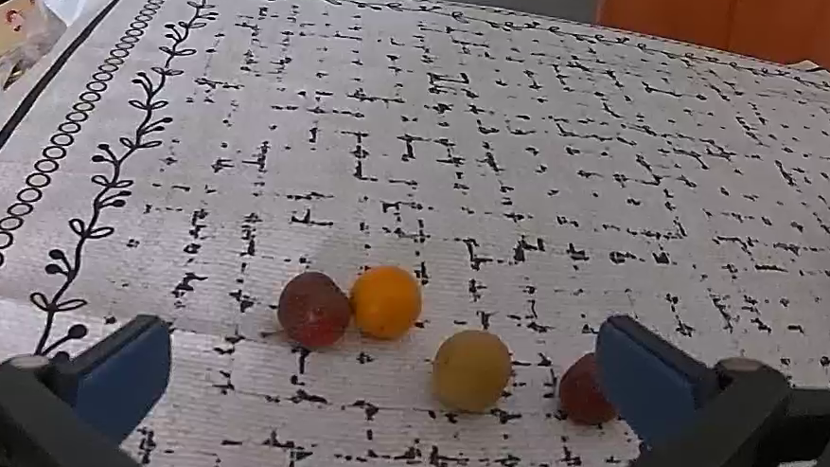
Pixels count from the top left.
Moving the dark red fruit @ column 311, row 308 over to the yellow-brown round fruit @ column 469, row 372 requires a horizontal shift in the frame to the right.
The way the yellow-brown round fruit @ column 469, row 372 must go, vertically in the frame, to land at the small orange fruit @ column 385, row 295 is up.
